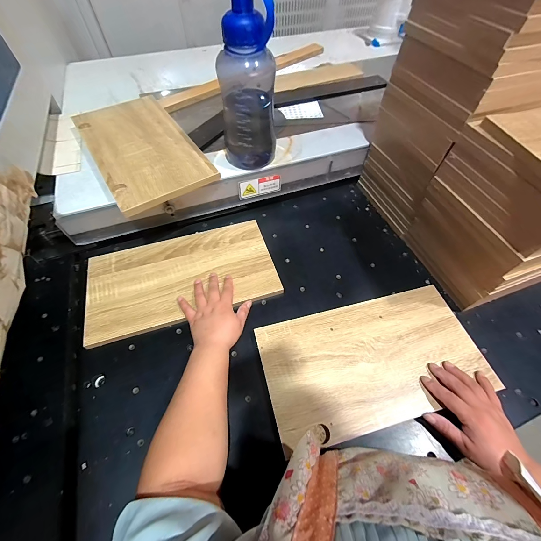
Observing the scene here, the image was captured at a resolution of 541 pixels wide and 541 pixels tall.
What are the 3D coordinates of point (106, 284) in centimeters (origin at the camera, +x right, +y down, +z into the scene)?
(-32.4, 2.7, 52.5)

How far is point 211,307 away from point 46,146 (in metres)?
0.544

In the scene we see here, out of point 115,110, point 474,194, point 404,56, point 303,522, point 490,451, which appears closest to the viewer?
point 303,522

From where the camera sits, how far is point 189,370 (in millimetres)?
392

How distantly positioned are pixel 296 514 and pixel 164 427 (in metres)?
0.190

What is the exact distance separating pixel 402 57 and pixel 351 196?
0.955ft

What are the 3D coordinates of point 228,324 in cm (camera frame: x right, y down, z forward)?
(-7.2, 9.2, 45.4)

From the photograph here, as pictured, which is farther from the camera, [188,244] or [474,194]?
[188,244]

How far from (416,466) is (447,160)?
1.466 feet

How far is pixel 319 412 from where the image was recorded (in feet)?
1.327

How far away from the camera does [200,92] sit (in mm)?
714

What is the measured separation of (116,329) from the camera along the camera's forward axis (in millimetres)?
476

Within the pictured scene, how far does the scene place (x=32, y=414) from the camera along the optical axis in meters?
0.418

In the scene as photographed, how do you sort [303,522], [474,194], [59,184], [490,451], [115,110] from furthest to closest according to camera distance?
[115,110], [59,184], [474,194], [490,451], [303,522]

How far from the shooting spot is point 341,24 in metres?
2.024

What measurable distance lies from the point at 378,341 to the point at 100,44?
2.127 metres

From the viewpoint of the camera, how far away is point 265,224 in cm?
62.8

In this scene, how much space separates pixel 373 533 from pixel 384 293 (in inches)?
15.53

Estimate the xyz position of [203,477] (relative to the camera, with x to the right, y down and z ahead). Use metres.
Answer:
(-0.076, 0.236, 0.302)

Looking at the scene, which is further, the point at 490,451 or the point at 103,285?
the point at 103,285

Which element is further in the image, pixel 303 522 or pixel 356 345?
pixel 356 345

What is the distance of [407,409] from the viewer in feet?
1.336

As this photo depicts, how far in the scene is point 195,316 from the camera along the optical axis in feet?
1.551
